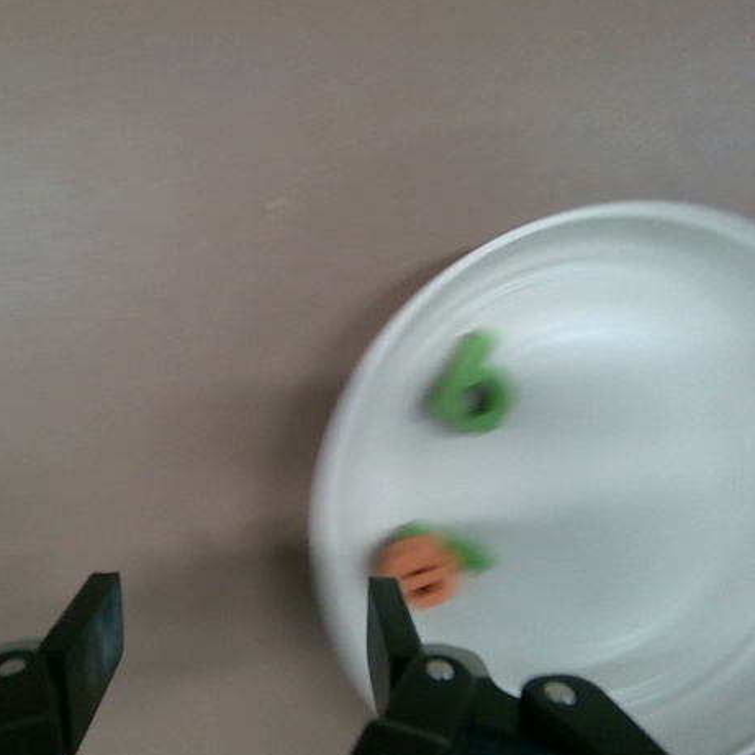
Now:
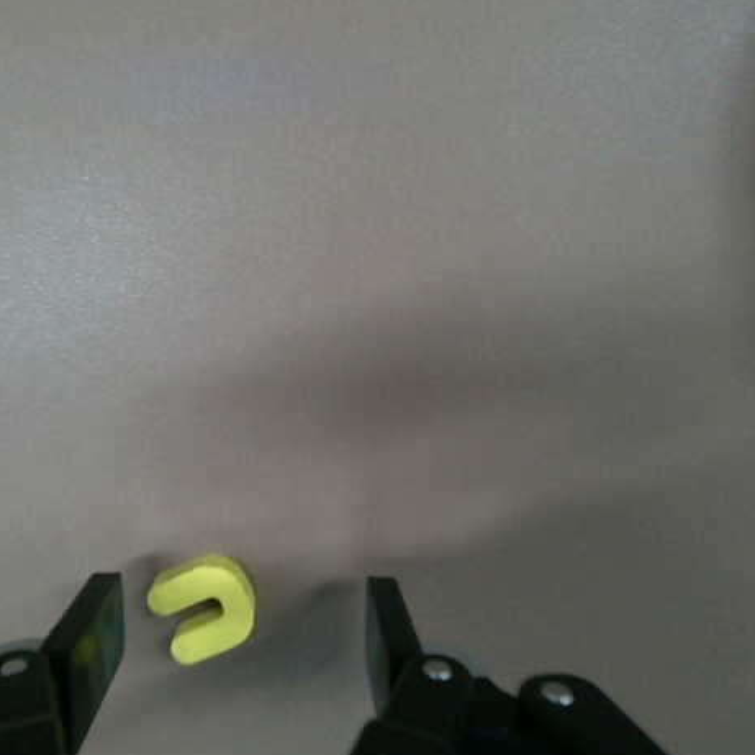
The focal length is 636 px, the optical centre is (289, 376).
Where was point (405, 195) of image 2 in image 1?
[21, 446]
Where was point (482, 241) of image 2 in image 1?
[71, 488]
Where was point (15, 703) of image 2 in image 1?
on the gripper
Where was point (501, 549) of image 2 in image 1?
hidden
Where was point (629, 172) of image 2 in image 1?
[181, 463]
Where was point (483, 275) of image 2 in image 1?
[68, 512]
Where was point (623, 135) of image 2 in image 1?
[180, 437]
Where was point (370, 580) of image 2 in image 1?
on the gripper
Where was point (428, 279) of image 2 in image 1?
[28, 506]
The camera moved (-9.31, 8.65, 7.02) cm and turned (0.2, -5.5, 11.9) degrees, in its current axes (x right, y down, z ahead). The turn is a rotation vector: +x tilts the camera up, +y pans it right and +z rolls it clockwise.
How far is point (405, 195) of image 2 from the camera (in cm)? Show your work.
In image 1: (21, 446)
Lens distortion: small
Without the rotation = (21, 446) rotated by (-0.2, 5.5, -11.9) degrees = (109, 492)
Parallax in y = 492 - 195 = 297 px
Pixels from centre = 492 - 376 = 116 px
Depth = (focal length * move down - pixels from centre * move ahead) / parallax = (636 * 8.65 - 116 * 7.02) / 297 = (5501.4 - 814.32) / 297 = 4687.08 / 297 = 15.8 cm
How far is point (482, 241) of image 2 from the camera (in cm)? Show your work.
In image 1: (71, 488)
Lens distortion: small
Without the rotation = (71, 488) rotated by (-0.2, 5.5, -11.9) degrees = (164, 523)
Parallax in x = 164 - 482 = -318 px
Pixels from centre = 164 - 289 = -125 px
Depth = (focal length * move right - pixels from centre * move ahead) / parallax = (636 * (-9.31) - (-125) * 7.02) / (-318) = (-5921.16 - (-877.5)) / (-318) = -5043.66 / (-318) = 15.9 cm
